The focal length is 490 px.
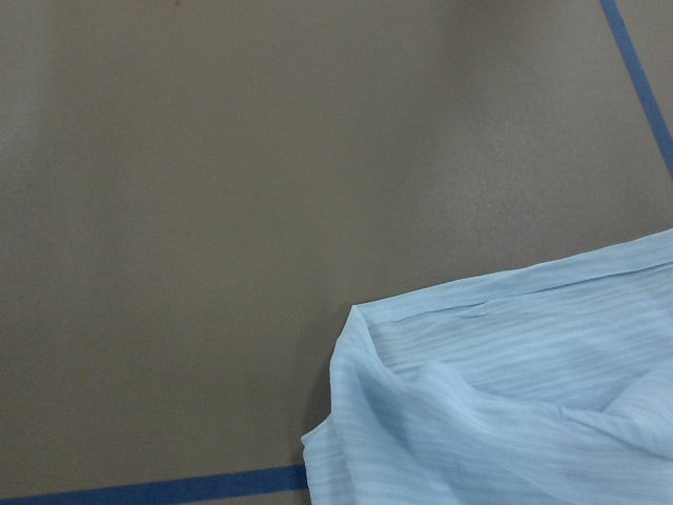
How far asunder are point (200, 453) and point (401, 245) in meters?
0.139

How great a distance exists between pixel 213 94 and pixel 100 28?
9.0 cm

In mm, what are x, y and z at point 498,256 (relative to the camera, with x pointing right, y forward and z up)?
(84, 255, 0)

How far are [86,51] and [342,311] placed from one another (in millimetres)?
225

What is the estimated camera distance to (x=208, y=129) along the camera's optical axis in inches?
11.02

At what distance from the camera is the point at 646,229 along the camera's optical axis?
260 mm

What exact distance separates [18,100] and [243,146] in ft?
0.453

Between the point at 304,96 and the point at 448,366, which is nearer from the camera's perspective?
the point at 448,366

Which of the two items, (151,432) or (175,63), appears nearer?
(151,432)

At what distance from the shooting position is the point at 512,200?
266 millimetres

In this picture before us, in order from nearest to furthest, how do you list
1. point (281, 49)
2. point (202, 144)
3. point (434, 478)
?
1. point (434, 478)
2. point (202, 144)
3. point (281, 49)

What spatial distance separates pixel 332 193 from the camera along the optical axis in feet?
0.875

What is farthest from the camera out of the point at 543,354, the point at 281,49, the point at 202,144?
the point at 281,49

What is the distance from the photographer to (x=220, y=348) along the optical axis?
0.237 meters

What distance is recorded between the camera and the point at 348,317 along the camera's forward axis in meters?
0.242

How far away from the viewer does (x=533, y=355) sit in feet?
0.766

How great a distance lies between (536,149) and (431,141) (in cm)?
5.9

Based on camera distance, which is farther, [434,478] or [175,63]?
[175,63]

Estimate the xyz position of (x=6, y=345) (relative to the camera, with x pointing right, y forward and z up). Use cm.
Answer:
(-16.0, 23.6, -4.4)

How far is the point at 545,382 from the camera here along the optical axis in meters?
0.230

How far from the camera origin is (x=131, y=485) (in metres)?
0.216

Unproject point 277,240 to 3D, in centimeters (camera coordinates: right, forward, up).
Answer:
(-3.1, 25.7, 0.8)

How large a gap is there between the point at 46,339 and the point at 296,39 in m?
0.220
